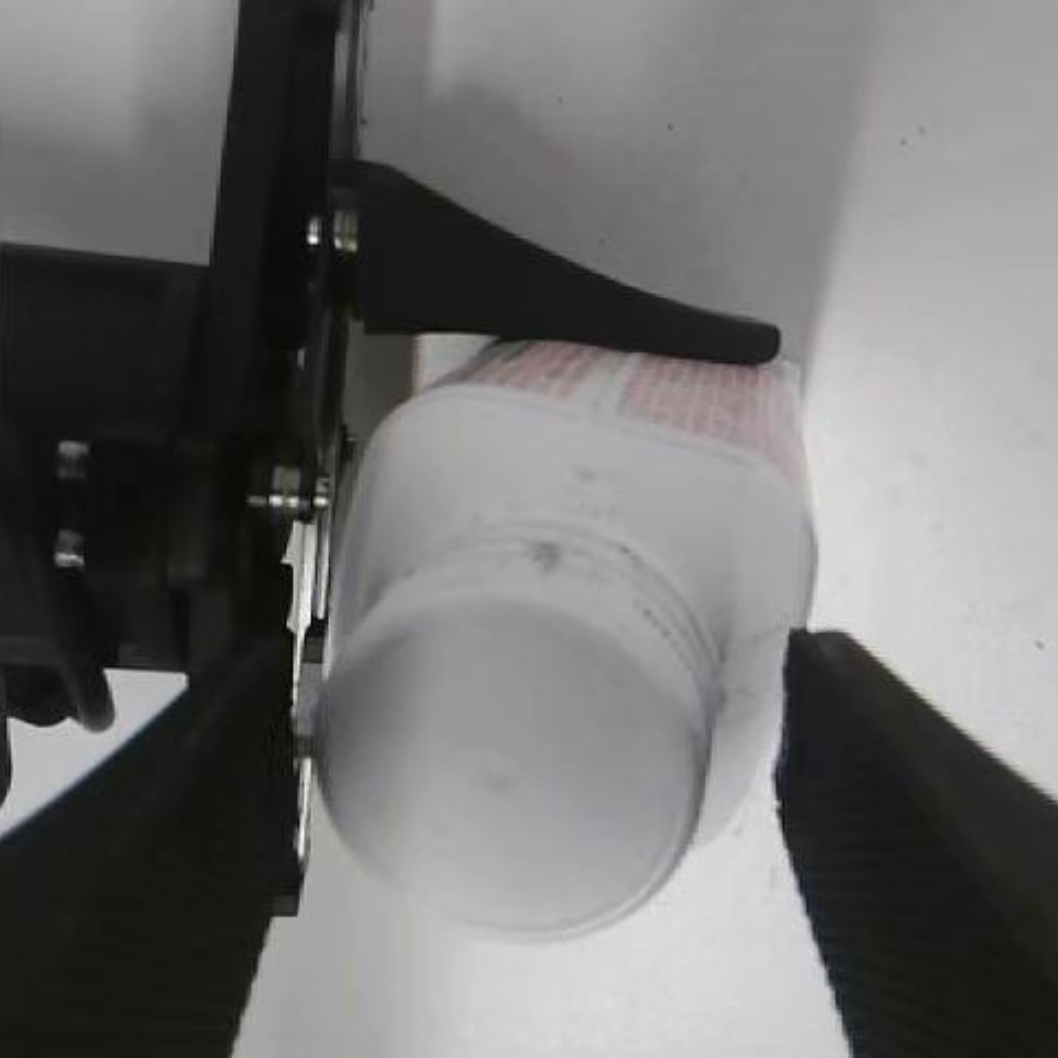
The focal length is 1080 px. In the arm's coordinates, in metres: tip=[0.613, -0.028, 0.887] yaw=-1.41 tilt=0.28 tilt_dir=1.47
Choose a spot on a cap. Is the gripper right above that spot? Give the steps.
Cap: at (512, 761)
Spot straight below the gripper: (540, 715)
Offset right in the image ~ 0.003 m
Offset up in the image ~ 0.007 m (measured in the arm's xy plane; from this camera angle, the point appears below the landing spot)
Image right, in the arm's axes = (cos(yaw), sin(yaw)) = (cos(-1.41), sin(-1.41)) = (0.160, -0.987)
Image up, in the arm's axes = (-sin(yaw), cos(yaw)) = (0.987, 0.160)
Move = offset right * image right + offset up * image up = 0.003 * (0.160, -0.987) + 0.007 * (0.987, 0.160) = (0.007, -0.002) m
Target = tip + move = (0.613, -0.028) + (0.007, -0.002) = (0.620, -0.030) m
Length of the move = sqrt(0.007**2 + (-0.002)**2) = 0.007 m
Lined up (within 0.02 m)? 0.007 < 0.02, so yes
